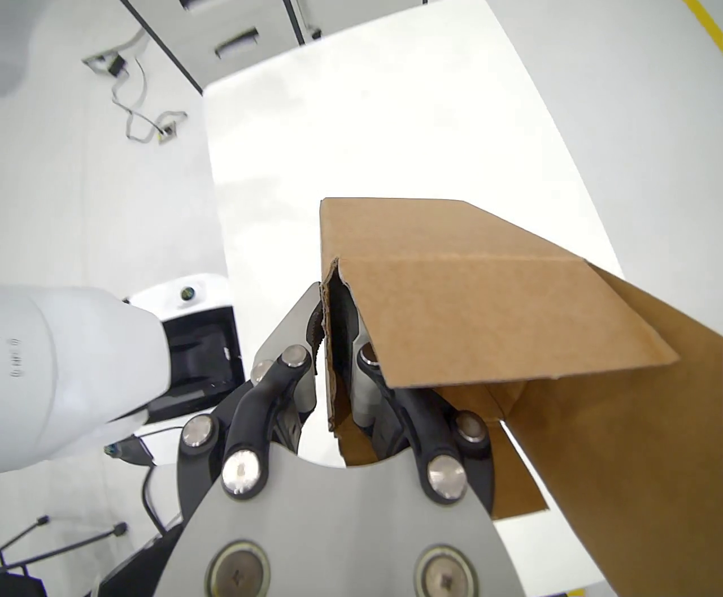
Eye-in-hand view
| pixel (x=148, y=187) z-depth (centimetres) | 130.8 |
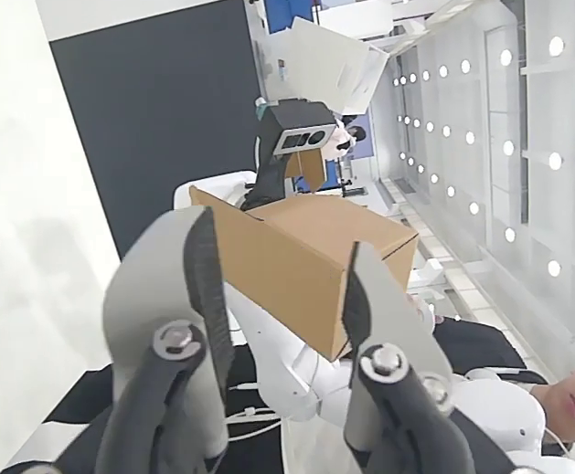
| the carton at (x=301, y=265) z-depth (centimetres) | 30.0 |
